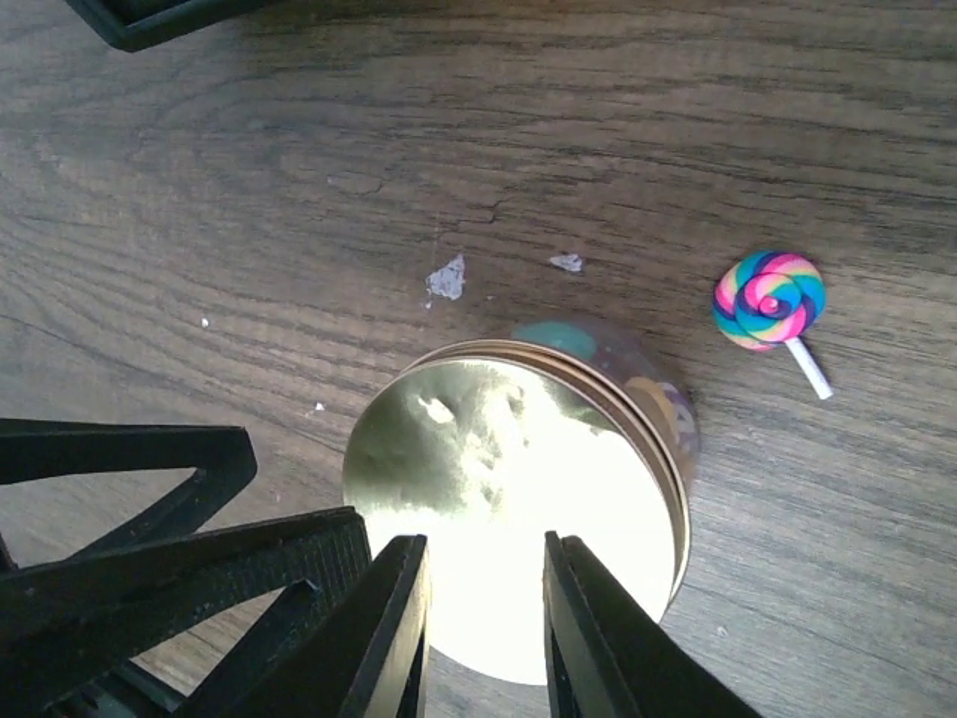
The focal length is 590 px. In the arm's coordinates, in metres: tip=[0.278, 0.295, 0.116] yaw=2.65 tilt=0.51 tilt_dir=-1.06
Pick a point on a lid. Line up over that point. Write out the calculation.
Lid: at (480, 455)
Where the gripper would land: (551, 496)
Error right in the image ~ -0.016 m
Error up in the image ~ 0.007 m
Image right, in the arm's axes = (cos(yaw), sin(yaw)) = (cos(2.65), sin(2.65)) = (-0.882, 0.472)
Image up, in the arm's axes = (-sin(yaw), cos(yaw)) = (-0.472, -0.882)
Move = error right * image right + error up * image up = -0.016 * (-0.882, 0.472) + 0.007 * (-0.472, -0.882) = (0.011, -0.014) m
Target = tip + move = (0.278, 0.295) + (0.011, -0.014) = (0.289, 0.281) m
Length of the move = sqrt(0.011**2 + (-0.014)**2) = 0.018 m
Lined up before the move (within 0.02 m)? 0.018 < 0.02, so yes
